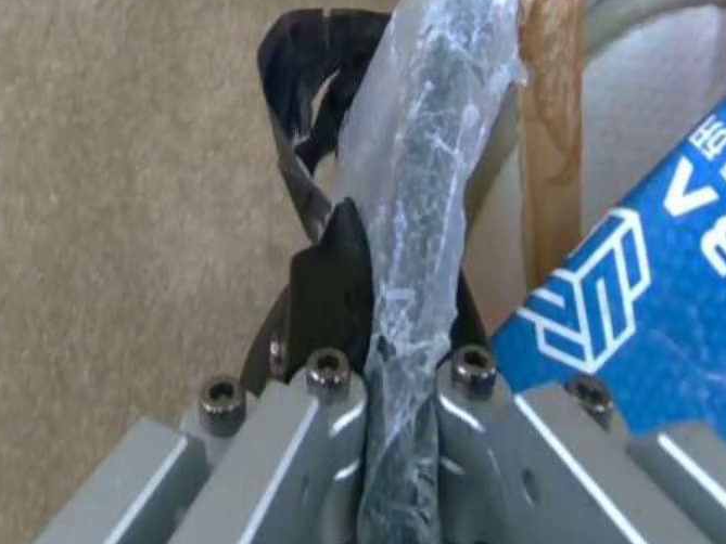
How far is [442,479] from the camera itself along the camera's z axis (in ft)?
0.320

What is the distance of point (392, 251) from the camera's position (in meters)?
0.098

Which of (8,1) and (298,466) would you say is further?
(8,1)

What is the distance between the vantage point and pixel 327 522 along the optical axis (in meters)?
0.095

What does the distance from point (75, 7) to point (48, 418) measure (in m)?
0.295

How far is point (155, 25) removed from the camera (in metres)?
0.502

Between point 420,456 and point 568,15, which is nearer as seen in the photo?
point 420,456

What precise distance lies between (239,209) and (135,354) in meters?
0.131

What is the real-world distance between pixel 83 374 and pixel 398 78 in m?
0.384

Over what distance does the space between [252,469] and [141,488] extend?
1.5 centimetres

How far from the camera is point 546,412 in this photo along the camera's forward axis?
85 mm

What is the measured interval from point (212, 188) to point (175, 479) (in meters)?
0.420

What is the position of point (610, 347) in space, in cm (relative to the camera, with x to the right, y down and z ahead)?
(5.5, 1.2, 12.4)

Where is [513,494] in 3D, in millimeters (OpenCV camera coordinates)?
(24, 27, 88)

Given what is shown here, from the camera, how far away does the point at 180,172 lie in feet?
1.540

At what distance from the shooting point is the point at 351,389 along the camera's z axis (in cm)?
9.5

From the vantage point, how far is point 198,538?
65mm

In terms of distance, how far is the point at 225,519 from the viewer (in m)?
0.067

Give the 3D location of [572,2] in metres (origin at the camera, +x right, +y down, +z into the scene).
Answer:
(0.046, -0.044, 0.118)

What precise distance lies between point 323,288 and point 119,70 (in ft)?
1.481

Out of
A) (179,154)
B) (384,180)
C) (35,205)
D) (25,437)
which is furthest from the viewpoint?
(179,154)

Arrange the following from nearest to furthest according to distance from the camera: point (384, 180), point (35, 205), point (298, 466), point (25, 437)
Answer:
point (298, 466)
point (384, 180)
point (25, 437)
point (35, 205)

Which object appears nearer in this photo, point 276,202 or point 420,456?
point 420,456
